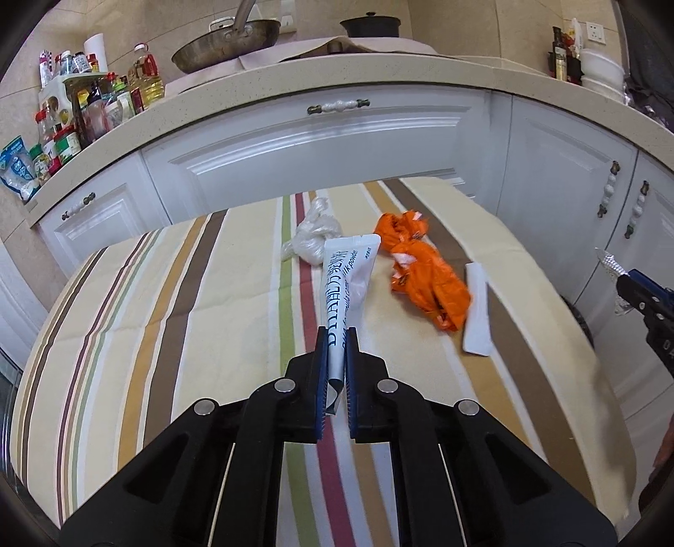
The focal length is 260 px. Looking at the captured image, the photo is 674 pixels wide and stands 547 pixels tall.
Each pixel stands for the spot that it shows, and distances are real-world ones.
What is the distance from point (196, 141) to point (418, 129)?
0.450m

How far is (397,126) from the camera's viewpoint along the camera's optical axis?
47.2 centimetres

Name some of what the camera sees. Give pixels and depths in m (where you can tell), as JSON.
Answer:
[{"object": "white paper strip", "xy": [476, 316], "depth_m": 0.175}, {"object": "white milk-powder sachet", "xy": [343, 277], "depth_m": 0.146}, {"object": "stone counter", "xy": [337, 80], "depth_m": 0.367}, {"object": "wok", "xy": [227, 40]}, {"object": "orange plastic bag", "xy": [426, 277], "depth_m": 0.175}, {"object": "striped tablecloth", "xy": [210, 294], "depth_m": 0.245}]

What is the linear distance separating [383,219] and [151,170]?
455mm

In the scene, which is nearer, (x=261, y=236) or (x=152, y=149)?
(x=261, y=236)

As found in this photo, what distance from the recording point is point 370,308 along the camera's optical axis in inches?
8.23

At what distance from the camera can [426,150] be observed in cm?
52.6

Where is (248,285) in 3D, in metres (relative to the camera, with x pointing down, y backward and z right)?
(0.013, -0.249, -0.090)

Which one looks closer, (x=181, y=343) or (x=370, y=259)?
(x=370, y=259)

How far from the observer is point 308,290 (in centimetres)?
23.3

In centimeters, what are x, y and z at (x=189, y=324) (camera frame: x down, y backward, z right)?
(5.1, -21.7, -14.3)

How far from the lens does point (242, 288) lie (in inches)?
9.67

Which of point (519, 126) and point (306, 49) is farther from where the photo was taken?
point (519, 126)

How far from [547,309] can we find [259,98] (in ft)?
1.620

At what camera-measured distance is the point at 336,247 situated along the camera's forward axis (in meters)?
0.170

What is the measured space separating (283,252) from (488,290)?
204 millimetres

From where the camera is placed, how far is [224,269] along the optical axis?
0.272 meters

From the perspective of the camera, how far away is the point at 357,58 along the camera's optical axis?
34.4 cm
